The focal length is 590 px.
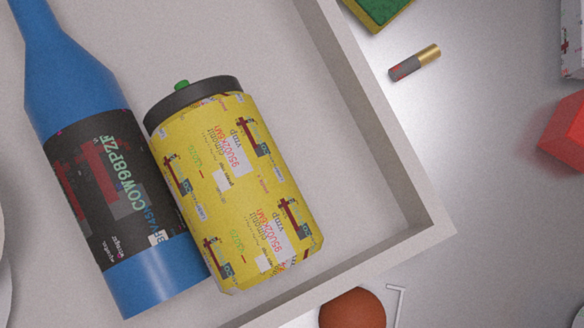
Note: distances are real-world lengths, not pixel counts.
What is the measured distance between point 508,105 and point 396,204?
144 millimetres

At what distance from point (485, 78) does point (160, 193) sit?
31.8cm

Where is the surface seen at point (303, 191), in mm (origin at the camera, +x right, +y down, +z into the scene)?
(10, 24, 531)

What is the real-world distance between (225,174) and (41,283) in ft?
0.68

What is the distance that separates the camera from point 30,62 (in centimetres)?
46.8

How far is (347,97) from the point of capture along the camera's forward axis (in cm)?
52.7

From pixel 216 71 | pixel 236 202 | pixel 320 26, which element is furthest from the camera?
pixel 216 71

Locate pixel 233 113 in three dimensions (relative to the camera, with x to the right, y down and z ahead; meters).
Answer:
(-0.043, -0.037, 0.436)

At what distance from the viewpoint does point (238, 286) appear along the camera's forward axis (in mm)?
423

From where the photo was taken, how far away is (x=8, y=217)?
1.671 feet

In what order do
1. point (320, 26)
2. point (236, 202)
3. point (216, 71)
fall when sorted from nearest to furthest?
point (236, 202), point (320, 26), point (216, 71)

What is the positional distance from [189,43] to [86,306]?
0.25 meters

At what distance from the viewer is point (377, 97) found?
472 mm

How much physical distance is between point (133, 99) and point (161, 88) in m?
0.03

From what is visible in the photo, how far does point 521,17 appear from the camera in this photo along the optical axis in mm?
570

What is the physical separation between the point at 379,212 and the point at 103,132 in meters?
0.25

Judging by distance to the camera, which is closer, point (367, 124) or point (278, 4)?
point (367, 124)

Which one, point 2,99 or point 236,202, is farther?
point 2,99

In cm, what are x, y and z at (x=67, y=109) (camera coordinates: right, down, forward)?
(-17.0, -4.2, 44.9)

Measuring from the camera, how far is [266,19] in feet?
1.80

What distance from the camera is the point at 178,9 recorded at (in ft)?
1.78

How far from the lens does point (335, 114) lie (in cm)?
54.1
